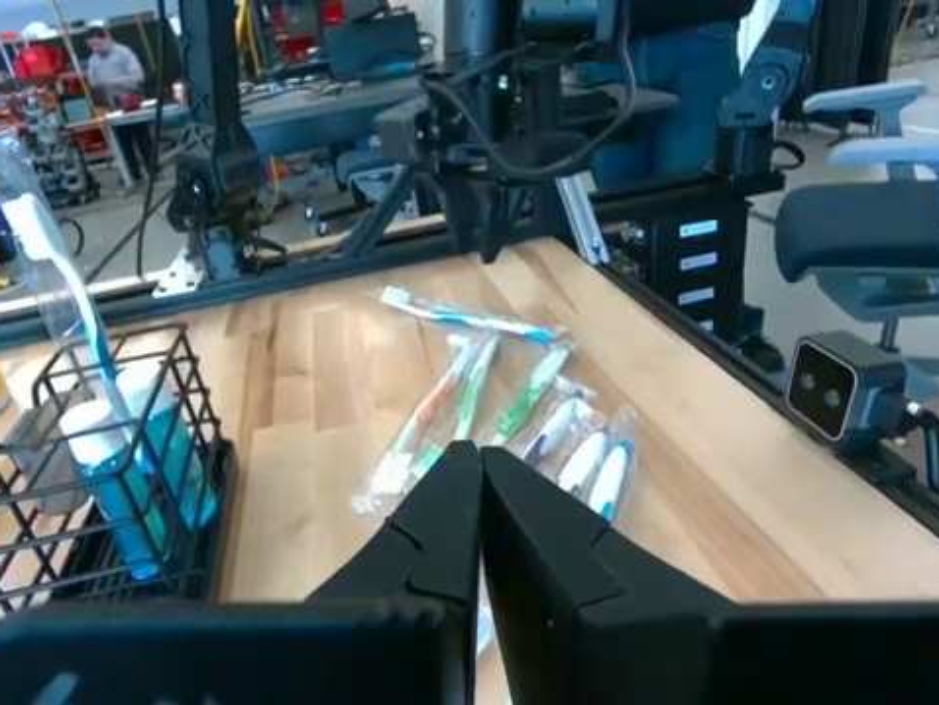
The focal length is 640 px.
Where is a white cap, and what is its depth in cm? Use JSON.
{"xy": [93, 448], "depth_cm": 28.7}
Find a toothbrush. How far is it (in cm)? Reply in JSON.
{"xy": [395, 297], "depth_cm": 64.5}
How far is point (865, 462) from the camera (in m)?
0.328
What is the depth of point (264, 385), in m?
0.520
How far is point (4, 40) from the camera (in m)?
4.156
